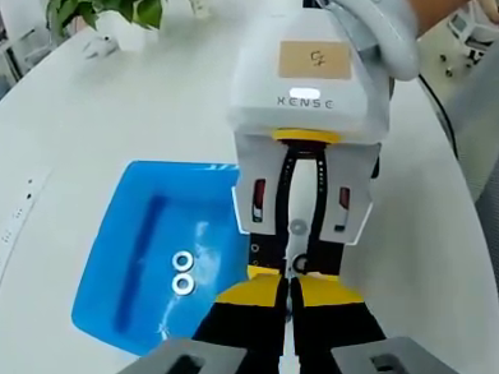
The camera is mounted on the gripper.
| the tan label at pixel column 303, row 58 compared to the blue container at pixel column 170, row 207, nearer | tan label |
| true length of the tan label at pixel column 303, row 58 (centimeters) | 2.5 |
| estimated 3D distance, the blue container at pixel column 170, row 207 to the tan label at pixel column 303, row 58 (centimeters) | 22.4 |
